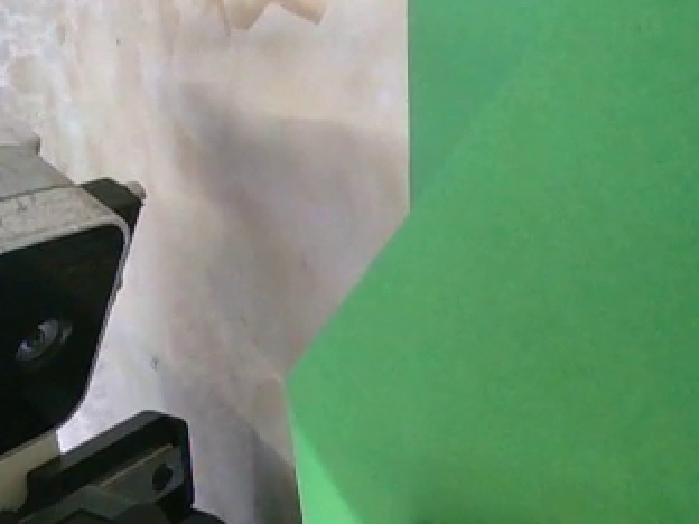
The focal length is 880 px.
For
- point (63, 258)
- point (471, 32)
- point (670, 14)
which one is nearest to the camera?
point (670, 14)

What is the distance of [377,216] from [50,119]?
0.727ft

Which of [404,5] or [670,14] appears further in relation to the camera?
[404,5]

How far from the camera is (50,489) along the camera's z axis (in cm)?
16.8

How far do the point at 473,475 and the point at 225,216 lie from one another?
0.102 meters

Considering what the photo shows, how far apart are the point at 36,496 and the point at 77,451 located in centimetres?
1.3

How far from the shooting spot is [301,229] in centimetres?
14.6

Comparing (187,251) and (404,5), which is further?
(187,251)

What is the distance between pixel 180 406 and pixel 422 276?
0.150 m

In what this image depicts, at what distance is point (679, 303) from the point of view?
6.9 cm

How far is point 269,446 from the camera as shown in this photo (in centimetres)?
17.4

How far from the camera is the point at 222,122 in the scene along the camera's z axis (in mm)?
169

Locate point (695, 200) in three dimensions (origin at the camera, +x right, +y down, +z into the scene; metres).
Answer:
(0.027, -0.005, 0.067)

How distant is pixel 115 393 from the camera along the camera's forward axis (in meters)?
0.286

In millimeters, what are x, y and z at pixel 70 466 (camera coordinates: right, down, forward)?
(-53, 39, 172)

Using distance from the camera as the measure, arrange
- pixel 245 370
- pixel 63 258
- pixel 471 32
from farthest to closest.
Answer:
pixel 245 370, pixel 63 258, pixel 471 32

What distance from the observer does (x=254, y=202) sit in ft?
0.532

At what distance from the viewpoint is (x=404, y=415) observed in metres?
0.090

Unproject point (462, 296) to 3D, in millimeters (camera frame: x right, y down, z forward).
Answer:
(11, 3, 84)

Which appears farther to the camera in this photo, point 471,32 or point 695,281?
point 471,32

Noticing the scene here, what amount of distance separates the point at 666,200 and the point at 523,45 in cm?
2.8

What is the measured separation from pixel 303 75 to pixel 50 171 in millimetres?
41

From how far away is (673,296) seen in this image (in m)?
0.070
